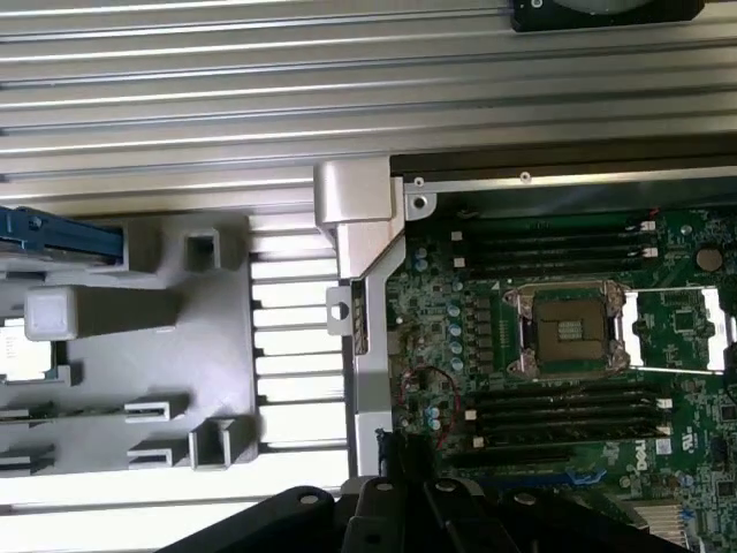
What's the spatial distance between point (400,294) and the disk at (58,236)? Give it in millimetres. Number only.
232
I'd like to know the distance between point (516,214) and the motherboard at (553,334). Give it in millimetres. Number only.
99
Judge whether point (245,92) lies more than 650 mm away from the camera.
Nope
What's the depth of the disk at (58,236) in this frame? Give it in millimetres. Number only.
269
